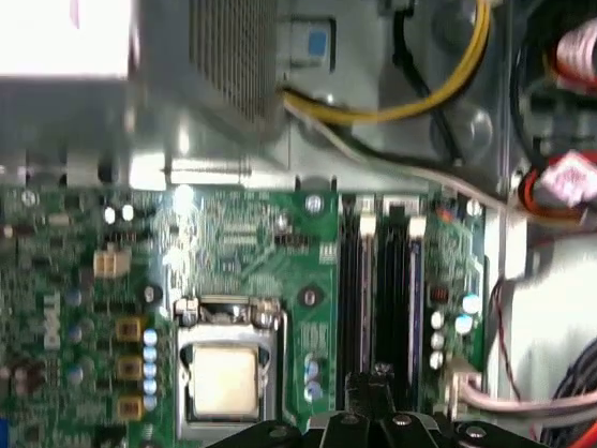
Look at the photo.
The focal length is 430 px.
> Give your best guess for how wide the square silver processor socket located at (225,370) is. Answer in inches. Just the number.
1.2
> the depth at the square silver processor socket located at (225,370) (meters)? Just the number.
0.193
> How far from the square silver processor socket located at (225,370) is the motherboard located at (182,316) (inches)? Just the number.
1.2
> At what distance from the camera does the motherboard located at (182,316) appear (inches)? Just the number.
7.7
